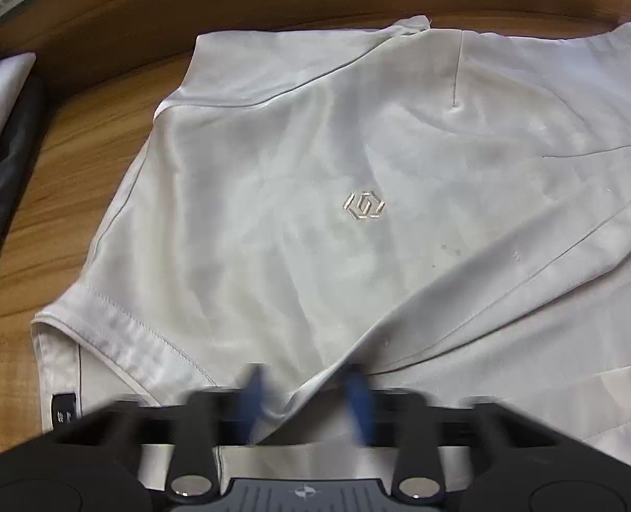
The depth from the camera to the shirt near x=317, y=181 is 9 in.
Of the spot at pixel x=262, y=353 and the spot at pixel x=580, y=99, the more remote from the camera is the spot at pixel x=580, y=99.
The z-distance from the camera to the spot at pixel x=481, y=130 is 9 in.
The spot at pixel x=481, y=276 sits 7 in from the camera.
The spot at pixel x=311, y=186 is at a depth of 9 in.
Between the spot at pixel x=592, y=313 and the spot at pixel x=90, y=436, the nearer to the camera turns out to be the spot at pixel x=90, y=436.
